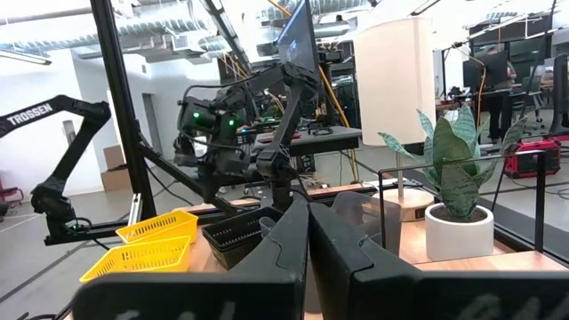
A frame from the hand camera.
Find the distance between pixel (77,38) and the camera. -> approx. 3.76 m
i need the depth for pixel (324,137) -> approx. 1.12 m
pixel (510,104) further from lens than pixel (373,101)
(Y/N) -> Y
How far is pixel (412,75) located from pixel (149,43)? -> approx. 4.59 m
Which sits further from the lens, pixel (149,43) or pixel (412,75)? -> pixel (149,43)
